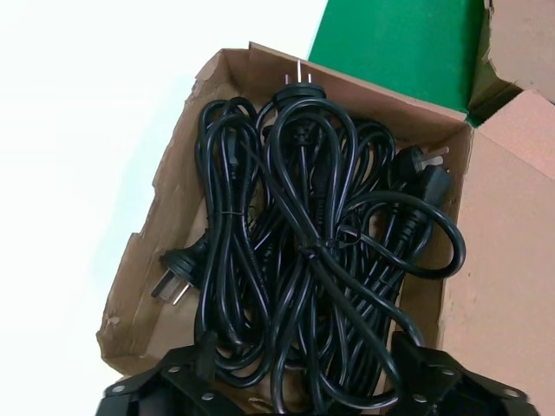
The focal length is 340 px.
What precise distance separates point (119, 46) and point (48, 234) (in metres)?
0.169

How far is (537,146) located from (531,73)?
12.8 cm

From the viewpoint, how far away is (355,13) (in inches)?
13.19

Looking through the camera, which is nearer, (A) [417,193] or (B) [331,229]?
(B) [331,229]

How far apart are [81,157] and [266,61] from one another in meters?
0.164

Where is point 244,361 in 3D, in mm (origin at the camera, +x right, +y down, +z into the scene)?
(-22, 93, 207)

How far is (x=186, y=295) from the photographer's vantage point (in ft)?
0.819

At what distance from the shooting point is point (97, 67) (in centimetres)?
28.5

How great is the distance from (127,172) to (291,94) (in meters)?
0.145

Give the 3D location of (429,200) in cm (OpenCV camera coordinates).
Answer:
(10.8, -0.7, 24.3)

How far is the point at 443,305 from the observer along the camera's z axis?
0.227 metres

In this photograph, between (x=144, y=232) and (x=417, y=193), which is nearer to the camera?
(x=144, y=232)

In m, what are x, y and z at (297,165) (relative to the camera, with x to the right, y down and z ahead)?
(0.012, -0.029, 0.225)

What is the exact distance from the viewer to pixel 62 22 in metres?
0.289

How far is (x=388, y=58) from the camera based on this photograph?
1.074ft

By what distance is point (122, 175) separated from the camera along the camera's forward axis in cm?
27.0

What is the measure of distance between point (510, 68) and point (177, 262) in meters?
0.378

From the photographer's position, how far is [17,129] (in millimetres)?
264

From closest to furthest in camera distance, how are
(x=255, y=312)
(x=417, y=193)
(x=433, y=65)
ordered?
(x=255, y=312) → (x=417, y=193) → (x=433, y=65)

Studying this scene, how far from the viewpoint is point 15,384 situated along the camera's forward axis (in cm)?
22.8

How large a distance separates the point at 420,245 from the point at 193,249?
16.1cm

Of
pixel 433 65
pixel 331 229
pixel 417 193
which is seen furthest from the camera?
pixel 433 65
